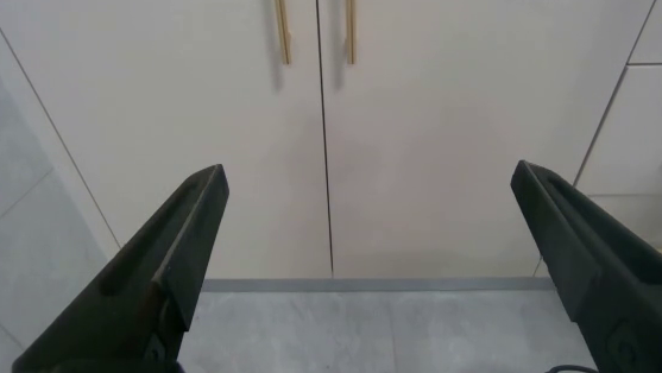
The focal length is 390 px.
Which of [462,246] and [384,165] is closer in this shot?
[384,165]

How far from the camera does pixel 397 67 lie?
50.1 cm

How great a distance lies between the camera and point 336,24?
0.470m

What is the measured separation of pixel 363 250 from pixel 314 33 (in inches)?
15.49

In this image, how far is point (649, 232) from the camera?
2.184 feet

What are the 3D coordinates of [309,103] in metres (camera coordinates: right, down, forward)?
(-0.030, -0.113, 0.537)

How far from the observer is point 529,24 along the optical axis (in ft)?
1.519

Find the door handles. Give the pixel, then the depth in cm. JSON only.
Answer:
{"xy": [282, 21], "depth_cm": 45.1}

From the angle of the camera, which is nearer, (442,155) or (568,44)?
(568,44)

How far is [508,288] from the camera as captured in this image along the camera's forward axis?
0.848 metres

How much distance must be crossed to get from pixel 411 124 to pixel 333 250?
0.941 feet

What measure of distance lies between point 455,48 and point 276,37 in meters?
0.224

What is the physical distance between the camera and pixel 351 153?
58.4 cm

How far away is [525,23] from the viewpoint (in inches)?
18.19

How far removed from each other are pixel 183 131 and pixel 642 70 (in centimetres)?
63.1

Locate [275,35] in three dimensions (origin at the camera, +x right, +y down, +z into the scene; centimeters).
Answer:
(-6.9, -18.6, 48.1)

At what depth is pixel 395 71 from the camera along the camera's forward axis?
504 millimetres

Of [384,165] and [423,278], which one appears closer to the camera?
[384,165]
